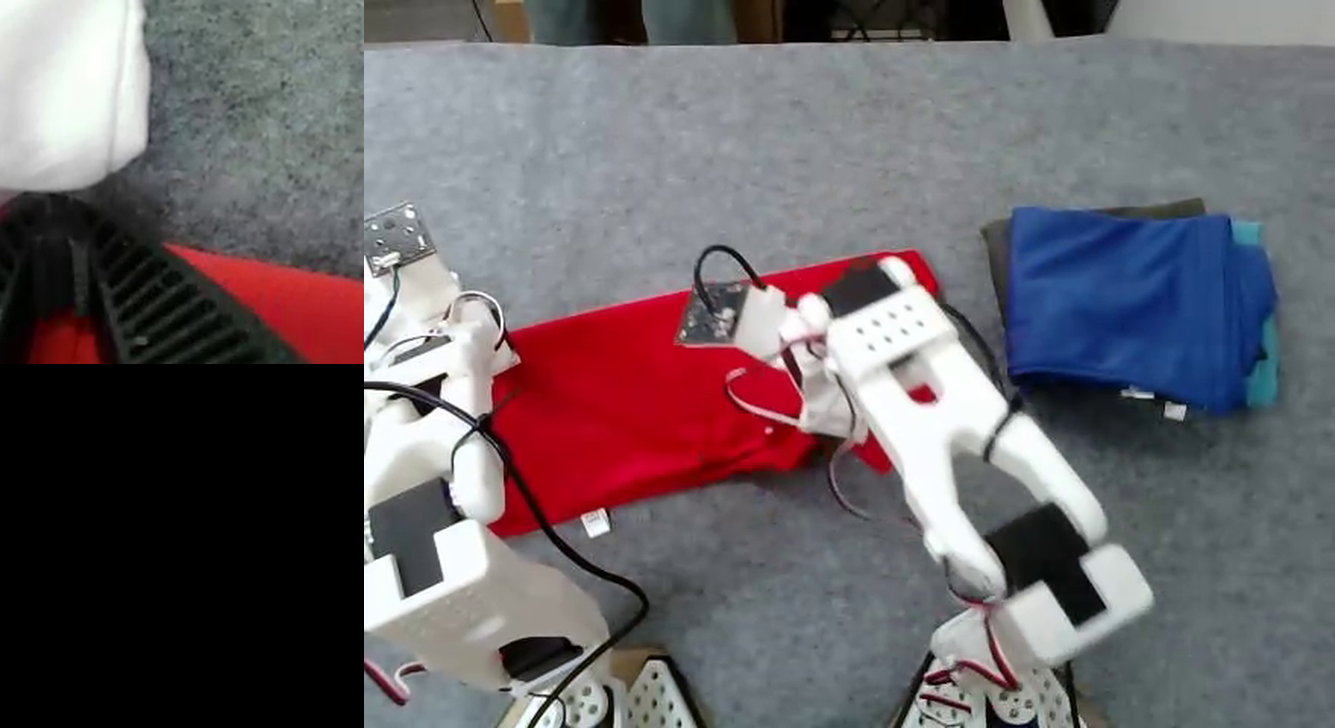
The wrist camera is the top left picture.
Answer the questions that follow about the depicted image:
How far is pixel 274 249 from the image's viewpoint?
14.0 cm

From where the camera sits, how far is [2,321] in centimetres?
9.9

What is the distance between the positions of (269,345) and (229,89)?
60mm

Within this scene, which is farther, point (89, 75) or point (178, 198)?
point (178, 198)

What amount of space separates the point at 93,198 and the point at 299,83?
45 mm

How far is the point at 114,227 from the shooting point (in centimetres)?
11.9

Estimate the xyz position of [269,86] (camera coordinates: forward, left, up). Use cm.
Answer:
(14.1, -1.7, 1.8)

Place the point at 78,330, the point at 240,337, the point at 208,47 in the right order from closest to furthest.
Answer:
the point at 240,337 < the point at 78,330 < the point at 208,47

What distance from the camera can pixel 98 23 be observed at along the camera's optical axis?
0.326ft

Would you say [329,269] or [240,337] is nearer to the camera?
[240,337]

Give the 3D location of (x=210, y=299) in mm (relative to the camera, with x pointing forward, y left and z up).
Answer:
(101, -4, -15)

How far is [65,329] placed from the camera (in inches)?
4.71

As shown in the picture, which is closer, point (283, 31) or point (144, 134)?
point (144, 134)

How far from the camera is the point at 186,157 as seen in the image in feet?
0.454

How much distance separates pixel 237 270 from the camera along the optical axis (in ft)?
0.401

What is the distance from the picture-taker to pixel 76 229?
0.387 feet

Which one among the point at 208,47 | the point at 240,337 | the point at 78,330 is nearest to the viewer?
the point at 240,337

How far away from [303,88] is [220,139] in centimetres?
1.9

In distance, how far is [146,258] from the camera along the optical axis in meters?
0.113

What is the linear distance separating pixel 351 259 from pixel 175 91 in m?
0.044

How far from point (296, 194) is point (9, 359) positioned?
2.47 inches

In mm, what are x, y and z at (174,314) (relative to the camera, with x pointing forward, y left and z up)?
(98, 1, -17)
